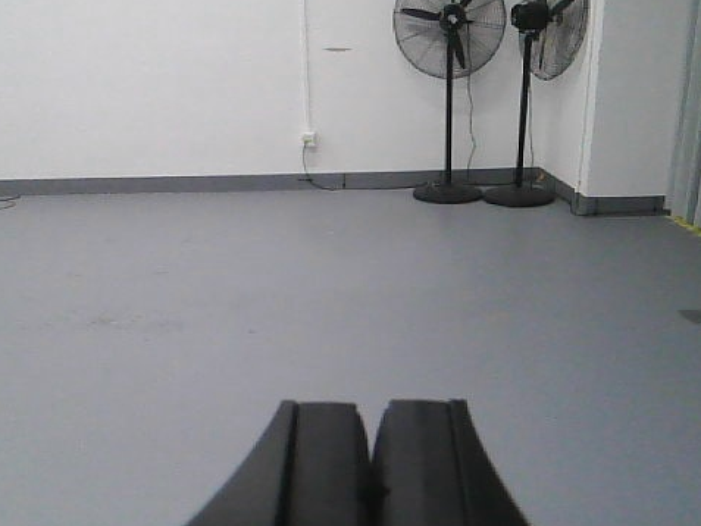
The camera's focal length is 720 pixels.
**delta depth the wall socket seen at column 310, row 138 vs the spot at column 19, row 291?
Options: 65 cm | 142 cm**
142 cm

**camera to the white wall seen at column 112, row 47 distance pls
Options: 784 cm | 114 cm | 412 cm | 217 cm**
412 cm

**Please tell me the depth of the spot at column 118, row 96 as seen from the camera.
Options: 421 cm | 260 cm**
421 cm

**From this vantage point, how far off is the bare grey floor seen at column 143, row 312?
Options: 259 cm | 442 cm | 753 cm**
259 cm

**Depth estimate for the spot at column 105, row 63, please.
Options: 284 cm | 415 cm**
415 cm

